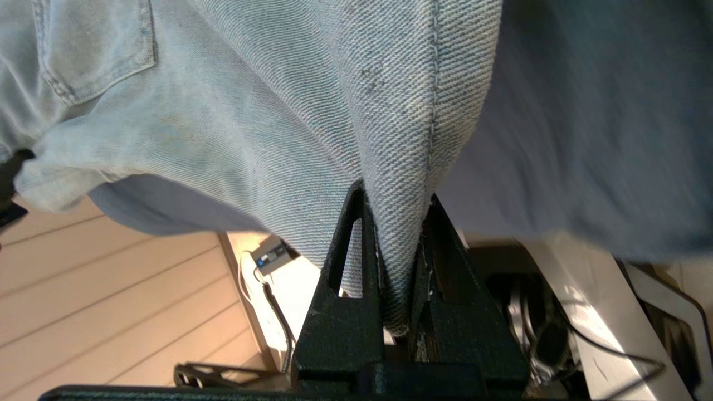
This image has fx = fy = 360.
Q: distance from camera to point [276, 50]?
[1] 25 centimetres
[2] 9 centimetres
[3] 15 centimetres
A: 3
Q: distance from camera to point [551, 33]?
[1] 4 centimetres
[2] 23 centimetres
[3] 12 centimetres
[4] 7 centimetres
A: 3
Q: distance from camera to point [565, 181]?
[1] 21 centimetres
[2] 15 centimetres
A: 2
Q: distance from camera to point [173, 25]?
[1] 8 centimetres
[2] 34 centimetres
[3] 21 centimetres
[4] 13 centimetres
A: 3
